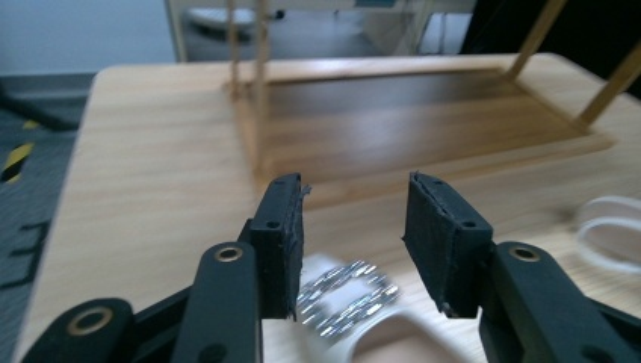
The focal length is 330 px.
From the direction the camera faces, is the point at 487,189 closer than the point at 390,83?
Yes

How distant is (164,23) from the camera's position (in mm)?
1275

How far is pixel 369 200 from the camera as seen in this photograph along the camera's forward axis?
1.010 ft

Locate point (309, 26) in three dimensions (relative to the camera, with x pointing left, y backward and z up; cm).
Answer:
(6.1, -201.4, 95.3)

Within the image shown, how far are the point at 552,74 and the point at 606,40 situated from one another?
656mm

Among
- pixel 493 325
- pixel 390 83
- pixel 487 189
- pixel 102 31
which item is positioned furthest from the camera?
pixel 102 31

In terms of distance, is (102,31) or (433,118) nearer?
(433,118)

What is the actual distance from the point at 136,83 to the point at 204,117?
108mm

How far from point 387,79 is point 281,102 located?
175 millimetres

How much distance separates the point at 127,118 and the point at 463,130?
0.389 m

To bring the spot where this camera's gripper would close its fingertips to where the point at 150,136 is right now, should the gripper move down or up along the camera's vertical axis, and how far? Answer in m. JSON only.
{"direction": "up", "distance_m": 0.051}

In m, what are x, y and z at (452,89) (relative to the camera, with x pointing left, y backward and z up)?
(-0.198, -0.484, 0.135)

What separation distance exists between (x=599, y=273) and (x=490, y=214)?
0.097 meters

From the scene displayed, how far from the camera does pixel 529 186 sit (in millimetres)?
353

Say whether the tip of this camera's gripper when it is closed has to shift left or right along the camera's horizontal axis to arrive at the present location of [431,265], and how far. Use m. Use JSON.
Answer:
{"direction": "right", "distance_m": 0.019}

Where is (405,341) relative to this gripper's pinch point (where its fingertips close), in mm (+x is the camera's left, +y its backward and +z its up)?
(-46, -99, -97)

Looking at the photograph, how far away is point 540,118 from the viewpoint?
459mm

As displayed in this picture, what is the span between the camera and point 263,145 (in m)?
0.277

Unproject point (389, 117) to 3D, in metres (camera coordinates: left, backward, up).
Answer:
(-0.087, -0.408, 0.079)

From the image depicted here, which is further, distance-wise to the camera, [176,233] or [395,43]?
[395,43]

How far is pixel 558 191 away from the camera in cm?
35.4

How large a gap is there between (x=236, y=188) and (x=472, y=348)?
0.729 ft

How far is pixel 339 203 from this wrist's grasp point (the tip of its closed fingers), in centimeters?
18.8

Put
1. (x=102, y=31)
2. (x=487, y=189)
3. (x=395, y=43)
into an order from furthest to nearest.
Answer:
(x=395, y=43), (x=102, y=31), (x=487, y=189)

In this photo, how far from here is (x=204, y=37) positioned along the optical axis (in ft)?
5.633

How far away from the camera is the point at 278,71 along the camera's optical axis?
0.450 metres

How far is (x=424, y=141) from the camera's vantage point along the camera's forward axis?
0.381 metres
